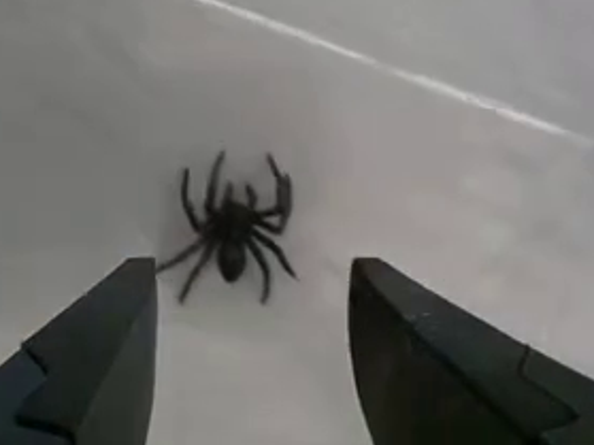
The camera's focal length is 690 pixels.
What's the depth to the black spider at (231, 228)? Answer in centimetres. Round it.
14

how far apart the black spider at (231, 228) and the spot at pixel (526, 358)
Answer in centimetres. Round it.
8

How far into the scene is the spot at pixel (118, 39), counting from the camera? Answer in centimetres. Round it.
13

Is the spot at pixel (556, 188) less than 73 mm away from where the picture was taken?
No.

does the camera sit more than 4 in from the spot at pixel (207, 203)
Yes.

